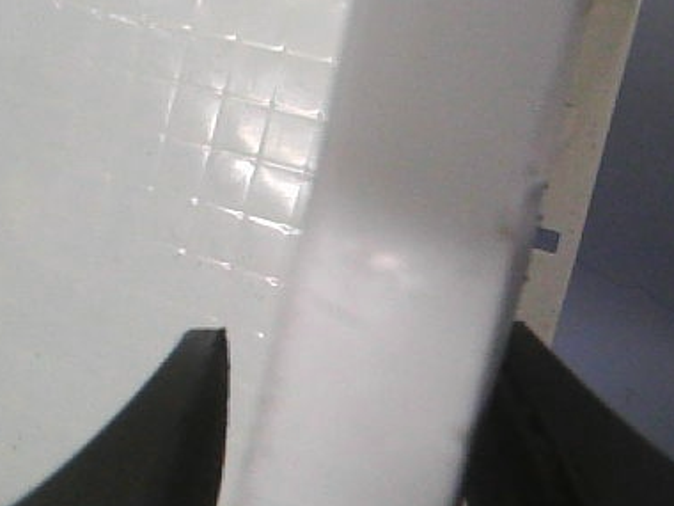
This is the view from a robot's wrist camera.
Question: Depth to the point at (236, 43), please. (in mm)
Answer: 299

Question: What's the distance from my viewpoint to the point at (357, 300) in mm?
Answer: 81

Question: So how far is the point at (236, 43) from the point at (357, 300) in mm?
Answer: 235

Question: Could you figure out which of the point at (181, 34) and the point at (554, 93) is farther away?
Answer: point at (181, 34)

